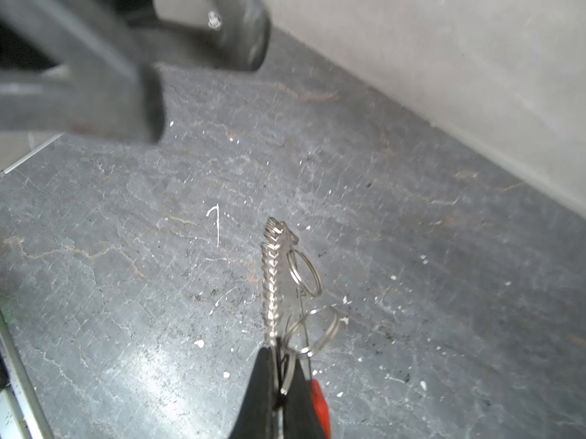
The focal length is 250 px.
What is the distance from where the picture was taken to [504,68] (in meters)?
0.36

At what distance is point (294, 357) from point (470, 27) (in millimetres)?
468

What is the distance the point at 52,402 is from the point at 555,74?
75.4 cm

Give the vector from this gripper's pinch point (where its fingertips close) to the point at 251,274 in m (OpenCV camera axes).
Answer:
(-0.059, 0.025, 0.268)

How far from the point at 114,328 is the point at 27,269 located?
18.4 cm

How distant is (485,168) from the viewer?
1.393ft

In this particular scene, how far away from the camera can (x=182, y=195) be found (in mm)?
415

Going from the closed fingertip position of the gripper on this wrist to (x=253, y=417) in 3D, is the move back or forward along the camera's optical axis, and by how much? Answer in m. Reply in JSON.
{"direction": "back", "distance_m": 0.034}

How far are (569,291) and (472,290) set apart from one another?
12.7 cm

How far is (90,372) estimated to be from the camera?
0.32m

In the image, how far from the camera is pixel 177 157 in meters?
0.45

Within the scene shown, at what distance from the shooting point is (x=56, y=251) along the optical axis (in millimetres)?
380

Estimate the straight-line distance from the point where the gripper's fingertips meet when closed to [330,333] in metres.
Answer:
0.25

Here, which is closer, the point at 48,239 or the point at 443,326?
the point at 443,326

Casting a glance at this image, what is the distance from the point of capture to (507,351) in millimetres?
324

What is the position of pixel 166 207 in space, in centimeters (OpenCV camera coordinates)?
(-21.6, -1.8, 40.7)

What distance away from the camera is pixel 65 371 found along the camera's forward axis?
12.46 inches

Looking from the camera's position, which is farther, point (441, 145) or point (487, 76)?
point (441, 145)

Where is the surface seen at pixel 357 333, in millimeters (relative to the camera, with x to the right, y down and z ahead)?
(85, 142, 332)

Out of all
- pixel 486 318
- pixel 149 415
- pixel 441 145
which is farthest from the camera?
pixel 441 145

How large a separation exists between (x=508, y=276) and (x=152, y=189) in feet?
1.86

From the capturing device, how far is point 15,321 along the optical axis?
0.34 meters

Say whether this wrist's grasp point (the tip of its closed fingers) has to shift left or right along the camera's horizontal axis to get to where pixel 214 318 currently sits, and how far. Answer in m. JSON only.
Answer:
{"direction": "left", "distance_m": 0.107}

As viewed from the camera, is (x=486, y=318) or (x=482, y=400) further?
(x=486, y=318)

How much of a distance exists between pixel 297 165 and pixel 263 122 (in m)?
0.11

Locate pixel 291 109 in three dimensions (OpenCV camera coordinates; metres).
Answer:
(-0.005, -0.202, 0.484)

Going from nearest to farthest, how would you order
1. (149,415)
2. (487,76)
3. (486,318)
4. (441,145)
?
(149,415) → (486,318) → (487,76) → (441,145)
